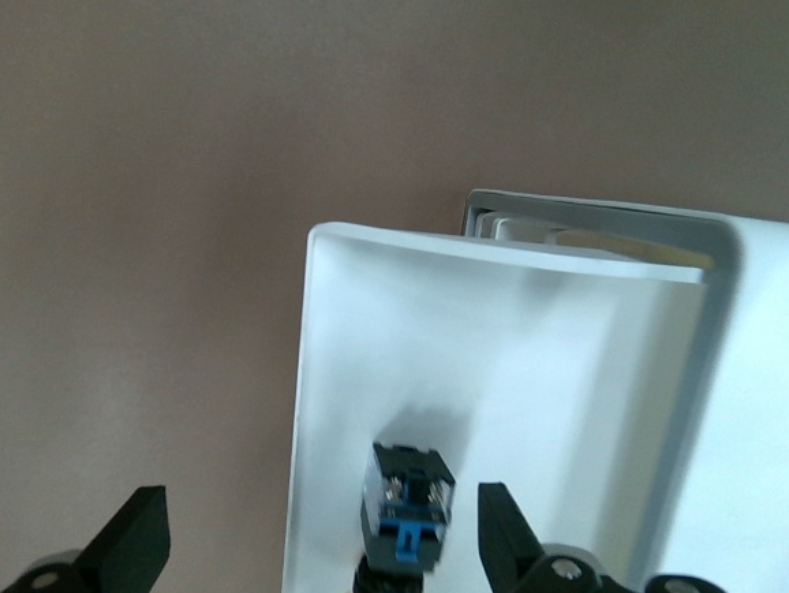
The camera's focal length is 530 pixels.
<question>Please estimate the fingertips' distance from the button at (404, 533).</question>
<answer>roughly 5.5 cm</answer>
